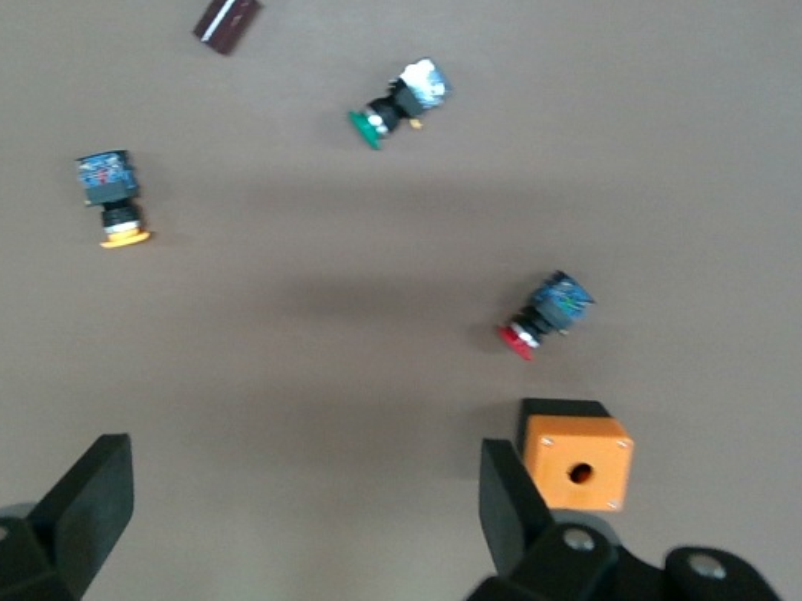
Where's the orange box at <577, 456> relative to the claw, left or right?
right
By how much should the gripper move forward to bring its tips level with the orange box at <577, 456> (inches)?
12.3
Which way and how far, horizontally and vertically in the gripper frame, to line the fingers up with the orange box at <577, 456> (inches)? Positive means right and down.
[8.0, 6.4]
